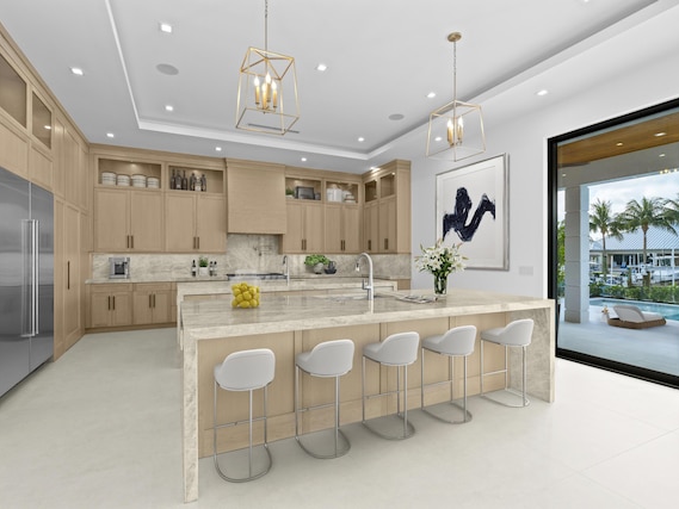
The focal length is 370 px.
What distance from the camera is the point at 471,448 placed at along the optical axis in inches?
92.7

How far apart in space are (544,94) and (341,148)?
10.6 ft

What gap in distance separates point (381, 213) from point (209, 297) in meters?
4.03

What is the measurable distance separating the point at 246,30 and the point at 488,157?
11.6 feet

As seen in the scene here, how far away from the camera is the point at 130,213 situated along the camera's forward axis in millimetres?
5875

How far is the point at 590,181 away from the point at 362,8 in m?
3.17

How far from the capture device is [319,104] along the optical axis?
4.68 m

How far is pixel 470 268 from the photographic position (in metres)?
5.45

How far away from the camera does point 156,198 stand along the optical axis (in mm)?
6037

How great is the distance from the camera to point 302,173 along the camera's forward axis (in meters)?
7.26

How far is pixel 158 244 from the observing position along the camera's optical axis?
238 inches

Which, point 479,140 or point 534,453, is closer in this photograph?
point 534,453

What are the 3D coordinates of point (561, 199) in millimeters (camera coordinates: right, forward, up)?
(2619, 4477, 649)

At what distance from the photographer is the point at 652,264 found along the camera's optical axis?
12.3 feet

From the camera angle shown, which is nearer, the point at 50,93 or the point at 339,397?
the point at 339,397

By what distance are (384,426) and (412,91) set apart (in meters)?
3.62

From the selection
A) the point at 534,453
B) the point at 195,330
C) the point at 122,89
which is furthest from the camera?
the point at 122,89

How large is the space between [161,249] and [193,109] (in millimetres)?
2540

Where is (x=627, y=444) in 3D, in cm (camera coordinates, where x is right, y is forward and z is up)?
(184, 245, -122)

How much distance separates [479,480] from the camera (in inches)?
79.2

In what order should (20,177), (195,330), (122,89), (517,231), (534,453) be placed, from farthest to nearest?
(517,231) > (122,89) > (20,177) > (534,453) > (195,330)

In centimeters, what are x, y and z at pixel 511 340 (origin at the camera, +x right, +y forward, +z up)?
(133, 292, -67)

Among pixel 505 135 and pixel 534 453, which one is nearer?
pixel 534 453
